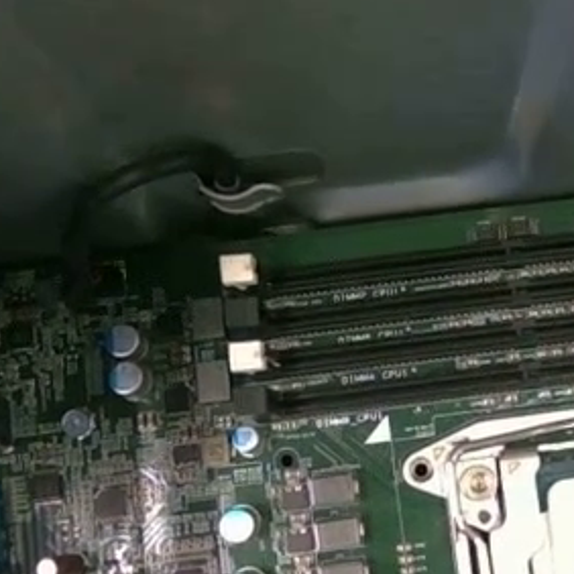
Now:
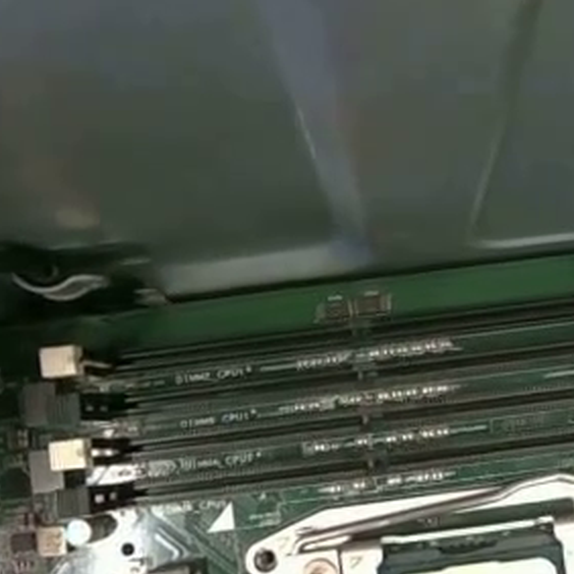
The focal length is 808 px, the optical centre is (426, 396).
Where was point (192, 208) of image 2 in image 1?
[396, 102]
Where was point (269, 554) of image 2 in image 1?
[424, 465]
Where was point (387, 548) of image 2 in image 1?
[544, 455]
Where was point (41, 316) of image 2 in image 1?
[197, 241]
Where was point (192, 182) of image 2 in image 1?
[414, 64]
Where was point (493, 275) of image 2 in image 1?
out of view
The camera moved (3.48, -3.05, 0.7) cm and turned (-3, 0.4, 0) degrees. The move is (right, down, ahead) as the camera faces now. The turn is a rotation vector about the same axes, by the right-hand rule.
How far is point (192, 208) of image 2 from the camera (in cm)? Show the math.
In image 1: (396, 102)
Lens distortion: small
With the camera's turn undone = (396, 102) rotated by (3, -0.4, 0) degrees = (390, 53)
Disparity in x = 390 - 192 = 198 px
Pixels from centre = 390 - 426 = -36 px
Depth = (focal length * move right - pixels from centre * move ahead) / disparity = (808 * 3.48 - (-36) * 0.7) / 198 = (2811.84 - (-25.2)) / 198 = 2837.04 / 198 = 14.3 cm
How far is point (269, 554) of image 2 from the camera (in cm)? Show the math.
In image 1: (424, 465)
Lens distortion: small
With the camera's turn undone = (424, 465) rotated by (3, -0.4, 0) degrees = (418, 423)
Disparity in x = 418 - 269 = 149 px
Pixels from centre = 418 - 426 = -8 px
Depth = (focal length * move right - pixels from centre * move ahead) / disparity = (808 * 3.48 - (-8) * 0.7) / 149 = (2811.84 - (-5.6)) / 149 = 2817.44 / 149 = 18.9 cm
